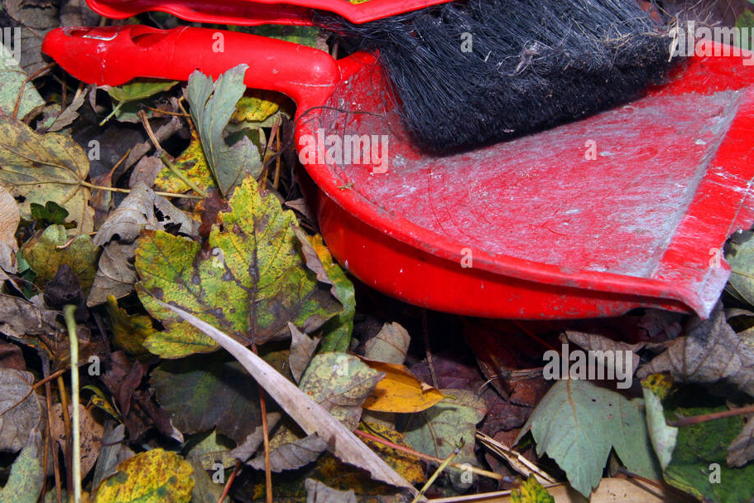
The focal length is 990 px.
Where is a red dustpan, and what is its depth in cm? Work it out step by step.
Pixel: (511, 191)
Edges: (43, 46), (753, 219)
Span in pixels = sqrt((753 - 43)^2 + (219 - 46)^2) = 731 px
Actual span ≈ 31.2 cm
Distance from the camera = focal length * actual span / span in pixels = 990 * 31.2 / 731 = 42.3 cm
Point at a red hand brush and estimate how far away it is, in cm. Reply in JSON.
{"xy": [444, 38], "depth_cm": 43.9}
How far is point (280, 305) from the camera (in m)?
0.394
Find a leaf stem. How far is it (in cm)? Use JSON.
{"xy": [74, 409], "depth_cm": 36.7}
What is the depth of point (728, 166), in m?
0.411
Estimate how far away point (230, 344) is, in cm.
37.6
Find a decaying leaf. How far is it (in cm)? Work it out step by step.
Pixel: (301, 407)
Edges: (170, 306), (414, 491)
Span in pixels = sqrt((414 - 170)^2 + (491 - 306)^2) = 306 px
Actual span ≈ 11.4 cm
Distance from the camera = focal length * actual span / span in pixels = 990 * 11.4 / 306 = 36.9 cm
